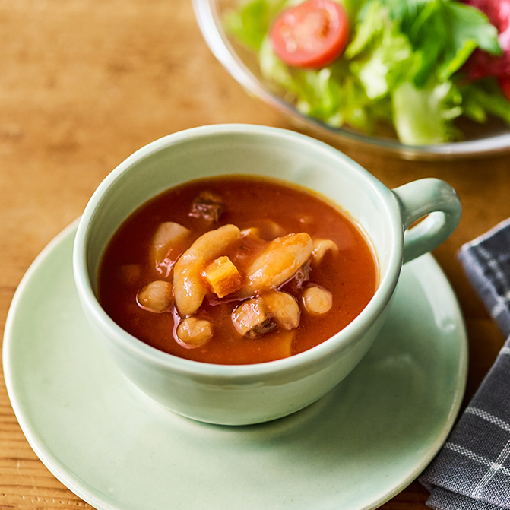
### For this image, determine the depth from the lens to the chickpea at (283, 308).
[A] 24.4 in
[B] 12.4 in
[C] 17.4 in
[B]

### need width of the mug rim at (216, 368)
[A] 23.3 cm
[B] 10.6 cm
[B]

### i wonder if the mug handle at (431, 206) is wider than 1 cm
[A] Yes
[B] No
[A]

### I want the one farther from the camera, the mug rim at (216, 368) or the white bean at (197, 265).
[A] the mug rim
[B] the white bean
[B]

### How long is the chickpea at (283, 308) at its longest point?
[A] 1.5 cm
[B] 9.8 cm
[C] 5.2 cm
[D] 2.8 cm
[A]

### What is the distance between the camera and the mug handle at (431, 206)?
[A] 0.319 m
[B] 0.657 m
[A]

